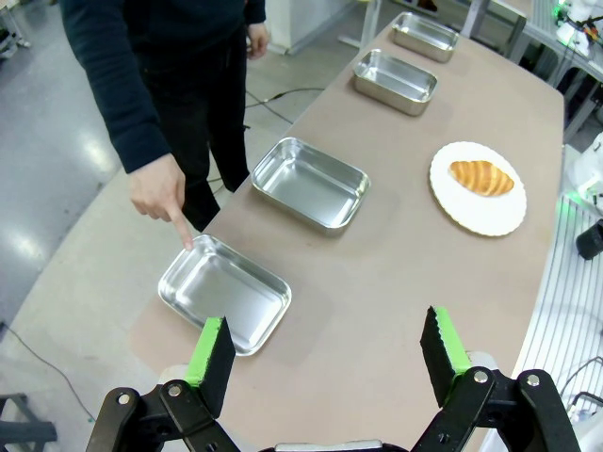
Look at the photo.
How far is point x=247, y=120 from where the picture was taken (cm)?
186.8
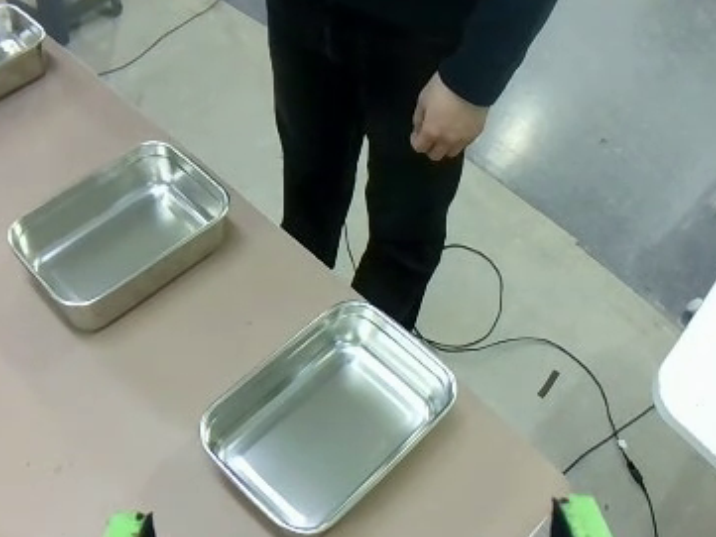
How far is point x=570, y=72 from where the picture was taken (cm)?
246.4
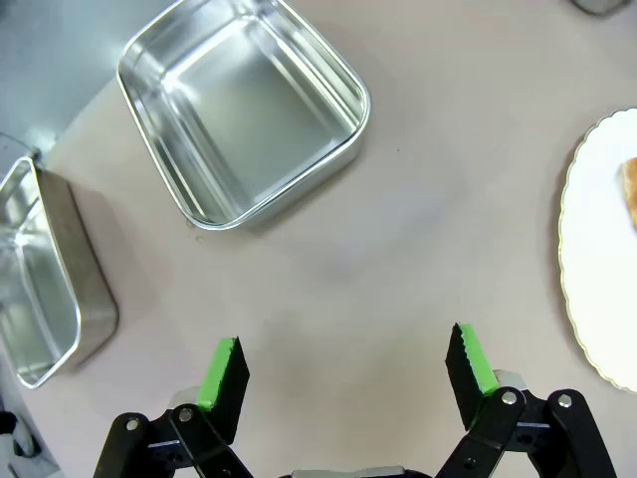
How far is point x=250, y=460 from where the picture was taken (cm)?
23.9
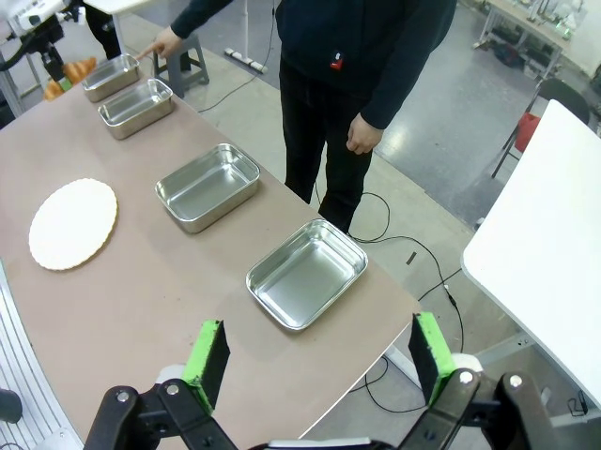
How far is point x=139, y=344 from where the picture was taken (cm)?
49.7
